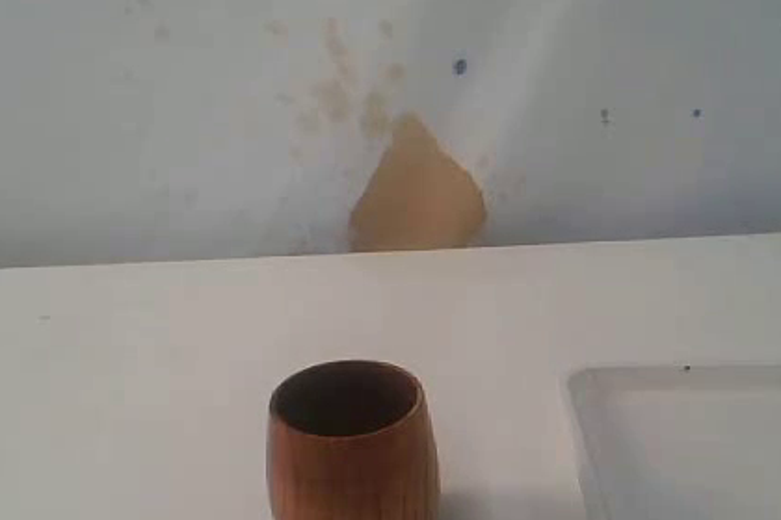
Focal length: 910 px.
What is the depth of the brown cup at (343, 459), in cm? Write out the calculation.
Actual span ≈ 7.2 cm
Opposite edges: (267, 476), (433, 441)
Span in pixels = √((433 - 267)² + (476 - 441)²) = 170 px
Distance = focal length · actual span / span in pixels = 910 · 7.2 / 170 = 38.5 cm
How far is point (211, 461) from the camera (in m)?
0.49
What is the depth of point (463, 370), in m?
0.57
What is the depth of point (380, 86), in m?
0.73
